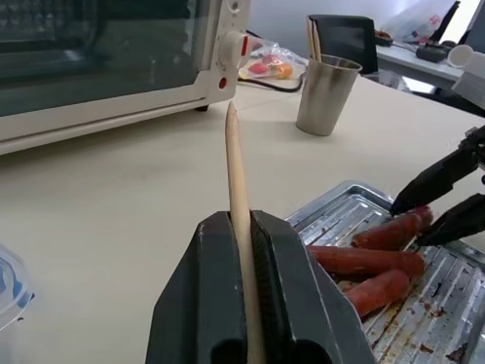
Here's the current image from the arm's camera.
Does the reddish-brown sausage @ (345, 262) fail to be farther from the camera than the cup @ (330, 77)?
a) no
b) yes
b) yes
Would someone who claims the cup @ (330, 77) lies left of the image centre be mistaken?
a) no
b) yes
b) yes
